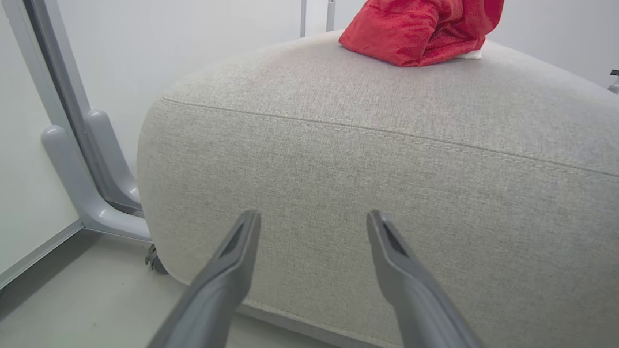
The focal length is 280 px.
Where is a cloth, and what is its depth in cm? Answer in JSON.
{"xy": [407, 32], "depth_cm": 25.2}
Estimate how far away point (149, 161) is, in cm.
27.4
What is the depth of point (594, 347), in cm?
20.7
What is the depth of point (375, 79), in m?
0.247
